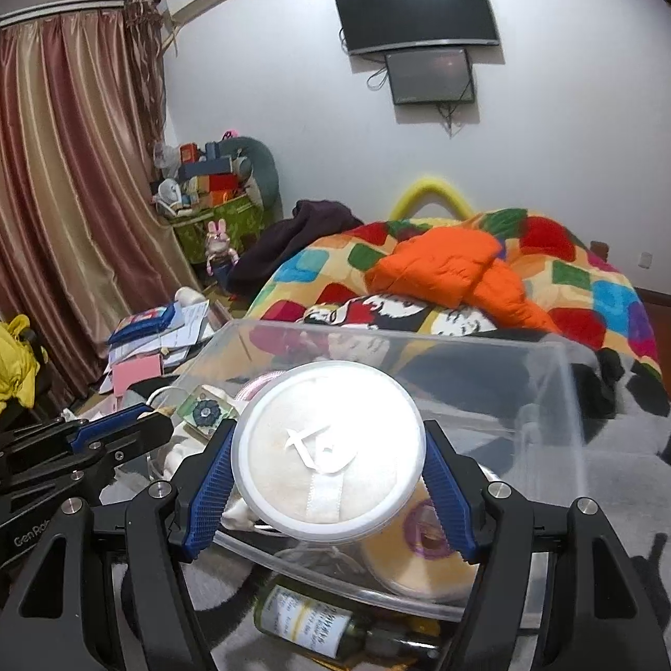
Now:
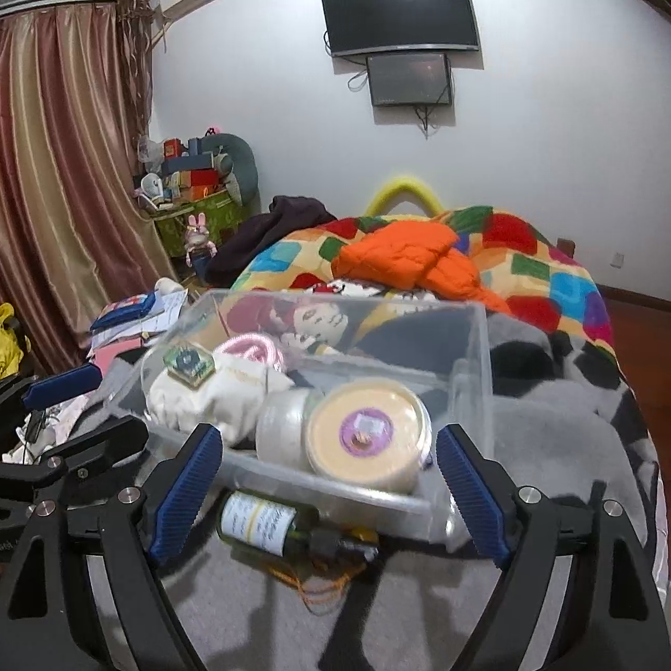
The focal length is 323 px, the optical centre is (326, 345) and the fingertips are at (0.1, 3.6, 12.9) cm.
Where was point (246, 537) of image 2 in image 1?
[291, 637]
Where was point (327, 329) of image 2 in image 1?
[366, 354]
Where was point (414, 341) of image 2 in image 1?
[472, 379]
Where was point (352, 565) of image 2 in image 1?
[412, 658]
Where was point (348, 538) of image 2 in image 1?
[410, 637]
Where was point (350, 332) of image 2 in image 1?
[391, 358]
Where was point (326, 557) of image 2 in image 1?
[384, 656]
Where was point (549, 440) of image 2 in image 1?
[616, 493]
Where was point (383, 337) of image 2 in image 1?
[433, 369]
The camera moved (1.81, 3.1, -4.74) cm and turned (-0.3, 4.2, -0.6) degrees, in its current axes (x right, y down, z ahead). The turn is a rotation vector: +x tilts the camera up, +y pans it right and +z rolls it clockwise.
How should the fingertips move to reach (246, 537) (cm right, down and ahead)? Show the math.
Match in image 1: (291, 637)
Lens distortion: too large to triangulate
Estimated depth ~ 15.3 cm
Right of the camera ~ -4.4 cm
Down from the camera ~ 10.7 cm
Offset = (right, down, depth) - fingertips = (-4.4, 10.7, 15.3) - (0.1, 3.6, 12.9) = (-4.5, 7.1, 2.4) cm
Between the fingers? no
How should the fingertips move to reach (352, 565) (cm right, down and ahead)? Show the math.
Match in image 1: (412, 658)
Lens distortion: too large to triangulate
Estimated depth ~ 15.4 cm
Right of the camera ~ 1.5 cm
Down from the camera ~ 12.7 cm
Offset = (right, down, depth) - fingertips = (1.5, 12.7, 15.4) - (0.1, 3.6, 12.9) = (1.4, 9.1, 2.5) cm
Between the fingers? no
